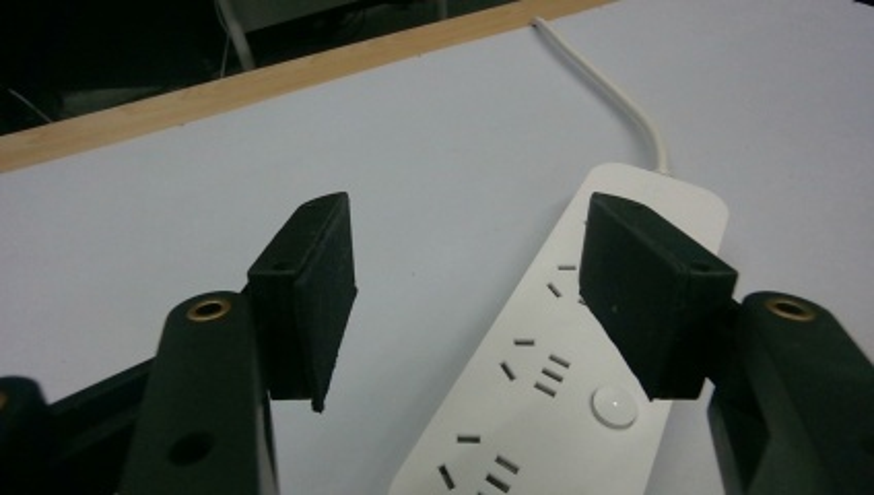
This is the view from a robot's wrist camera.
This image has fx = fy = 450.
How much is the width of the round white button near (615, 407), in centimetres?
1.5 cm
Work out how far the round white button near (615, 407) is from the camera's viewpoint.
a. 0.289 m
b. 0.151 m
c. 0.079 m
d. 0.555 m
b
